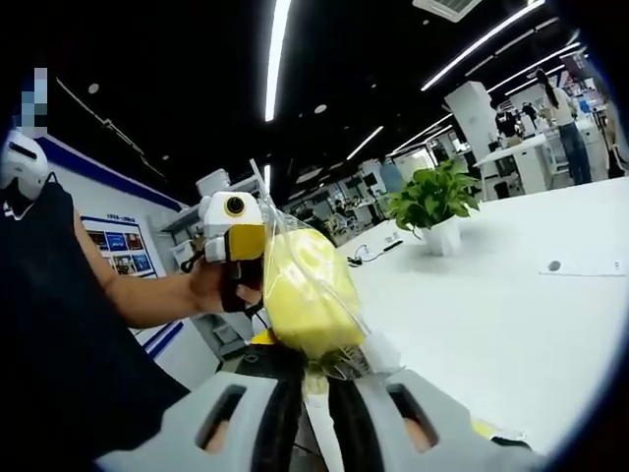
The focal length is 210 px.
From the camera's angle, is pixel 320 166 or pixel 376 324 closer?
pixel 376 324

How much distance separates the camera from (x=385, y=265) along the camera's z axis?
2.872 ft

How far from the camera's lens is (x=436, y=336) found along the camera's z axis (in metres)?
0.340

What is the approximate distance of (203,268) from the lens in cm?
21.6

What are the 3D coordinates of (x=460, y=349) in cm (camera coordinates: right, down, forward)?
(26.9, 21.9, 26.8)

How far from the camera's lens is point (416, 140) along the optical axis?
4840 mm

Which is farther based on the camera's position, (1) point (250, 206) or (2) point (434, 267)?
(2) point (434, 267)

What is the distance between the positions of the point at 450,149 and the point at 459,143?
348 mm

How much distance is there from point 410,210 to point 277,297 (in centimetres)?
69.4

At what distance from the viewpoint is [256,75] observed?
1.810 m

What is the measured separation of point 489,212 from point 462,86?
204.00 inches

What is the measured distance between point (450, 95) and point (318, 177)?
14.506 feet

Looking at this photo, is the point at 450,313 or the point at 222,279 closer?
the point at 222,279

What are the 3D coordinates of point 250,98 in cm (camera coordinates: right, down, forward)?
(-85.8, -173.9, 219.6)

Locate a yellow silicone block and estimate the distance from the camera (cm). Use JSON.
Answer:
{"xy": [305, 290], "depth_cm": 7.7}

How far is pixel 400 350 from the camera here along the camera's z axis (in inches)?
14.44

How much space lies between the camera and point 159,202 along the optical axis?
246.0cm

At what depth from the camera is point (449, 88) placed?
3.462 meters
